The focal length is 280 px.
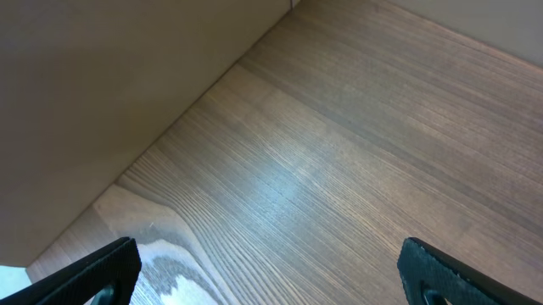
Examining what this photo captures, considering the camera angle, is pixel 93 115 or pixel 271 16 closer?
pixel 93 115

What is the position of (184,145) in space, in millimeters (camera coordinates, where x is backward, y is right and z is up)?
(-498, -158, 14)

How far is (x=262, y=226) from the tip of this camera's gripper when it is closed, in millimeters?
332

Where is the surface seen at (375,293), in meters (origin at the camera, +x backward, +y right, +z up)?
(-0.358, 0.135, -0.184)

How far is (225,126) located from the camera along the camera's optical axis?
1.633 ft

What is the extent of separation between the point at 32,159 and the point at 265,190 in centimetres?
32.3

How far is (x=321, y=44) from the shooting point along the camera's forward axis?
53.1 cm

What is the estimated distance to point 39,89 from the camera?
32.4cm

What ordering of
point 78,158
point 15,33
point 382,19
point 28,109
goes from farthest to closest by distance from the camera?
point 382,19 → point 78,158 → point 28,109 → point 15,33

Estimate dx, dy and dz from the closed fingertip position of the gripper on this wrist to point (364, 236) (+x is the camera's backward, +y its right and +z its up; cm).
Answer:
(-29.1, 13.1, -8.4)

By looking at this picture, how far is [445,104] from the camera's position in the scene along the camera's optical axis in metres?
0.44

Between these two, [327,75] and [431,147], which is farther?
[327,75]

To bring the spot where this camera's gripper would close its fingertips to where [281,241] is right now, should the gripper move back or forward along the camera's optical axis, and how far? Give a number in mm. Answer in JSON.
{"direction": "forward", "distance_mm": 309}

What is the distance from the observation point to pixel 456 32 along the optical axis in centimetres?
48.6

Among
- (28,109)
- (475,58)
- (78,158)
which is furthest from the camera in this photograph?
(475,58)

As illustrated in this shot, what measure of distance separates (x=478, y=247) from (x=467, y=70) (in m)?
0.28

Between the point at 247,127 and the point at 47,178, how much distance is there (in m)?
0.31

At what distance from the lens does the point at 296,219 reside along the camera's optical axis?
41.2 centimetres

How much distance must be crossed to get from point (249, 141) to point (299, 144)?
87 millimetres

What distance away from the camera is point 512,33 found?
42.8 cm

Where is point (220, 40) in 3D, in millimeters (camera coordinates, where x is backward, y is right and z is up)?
(-489, -93, 201)

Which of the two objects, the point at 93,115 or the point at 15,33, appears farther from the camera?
the point at 93,115

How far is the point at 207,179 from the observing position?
464 millimetres

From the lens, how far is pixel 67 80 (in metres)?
0.34

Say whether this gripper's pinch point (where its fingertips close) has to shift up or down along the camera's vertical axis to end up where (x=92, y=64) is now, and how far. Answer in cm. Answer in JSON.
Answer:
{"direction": "up", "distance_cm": 14.8}

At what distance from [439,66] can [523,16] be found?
117 millimetres

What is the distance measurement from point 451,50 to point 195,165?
0.49m
